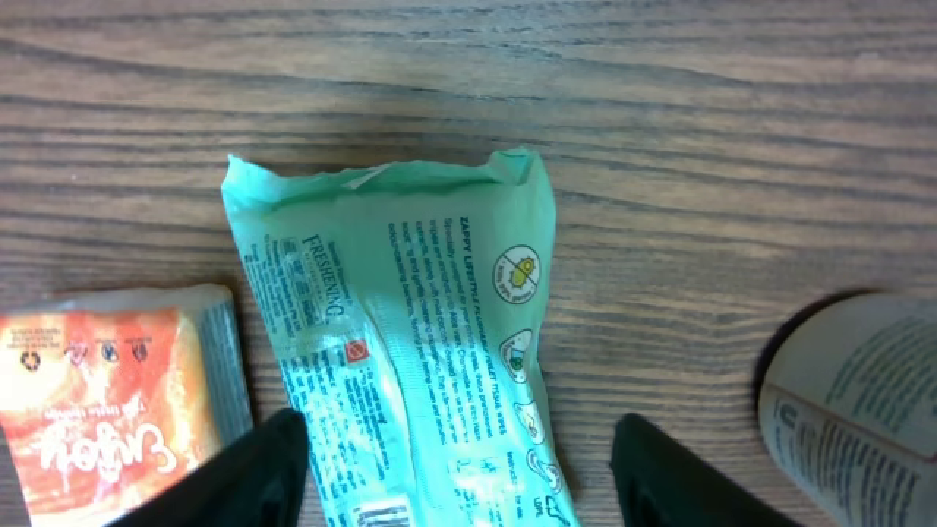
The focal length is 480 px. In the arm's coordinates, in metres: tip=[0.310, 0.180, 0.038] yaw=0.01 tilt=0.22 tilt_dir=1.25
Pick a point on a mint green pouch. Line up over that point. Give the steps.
Mint green pouch: pixel (396, 251)
Spot straight below the gripper: (458, 388)
Error right in the picture ~ -0.014 m
Error up in the picture ~ 0.035 m
Picture right, in the arm's axes = (cos(yaw), sin(yaw)) = (cos(0.01), sin(0.01)) = (1.000, 0.010)
Picture up, in the arm's axes = (-sin(yaw), cos(yaw)) = (-0.010, 1.000)
Move = error right * picture right + error up * picture up = -0.014 * (1.000, 0.010) + 0.035 * (-0.010, 1.000) = (-0.014, 0.035) m
New position = tip + move = (0.310, 0.180) + (-0.014, 0.035) = (0.296, 0.215) m
Distance to move = sqrt((-0.014)**2 + 0.035**2) = 0.038 m
Lined up before moving (within 0.02 m)? 0.038 >= 0.02, so no
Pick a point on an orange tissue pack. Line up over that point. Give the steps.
Orange tissue pack: pixel (125, 407)
Spot straight below the gripper: (458, 388)
Error right in the picture ~ -0.080 m
Error up in the picture ~ -0.004 m
Picture right, in the arm's axes = (cos(yaw), sin(yaw)) = (cos(0.01), sin(0.01)) = (1.000, 0.010)
Picture up, in the arm's axes = (-sin(yaw), cos(yaw)) = (-0.010, 1.000)
Move = error right * picture right + error up * picture up = -0.080 * (1.000, 0.010) + (-0.004) * (-0.010, 1.000) = (-0.080, -0.005) m
New position = tip + move = (0.310, 0.180) + (-0.080, -0.005) = (0.230, 0.175) m
Distance to move = sqrt((-0.080)**2 + (-0.005)**2) = 0.080 m
Lined up before moving (within 0.02 m)? 0.080 >= 0.02, so no
